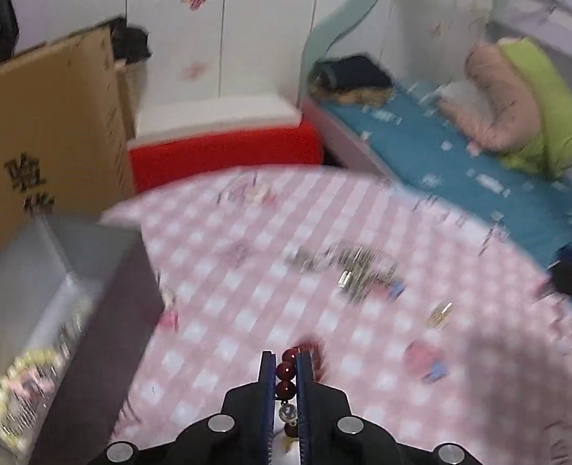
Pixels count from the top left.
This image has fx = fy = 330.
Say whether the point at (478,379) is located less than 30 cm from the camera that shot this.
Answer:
Yep.
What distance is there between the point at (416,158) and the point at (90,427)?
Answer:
1095 mm or so.
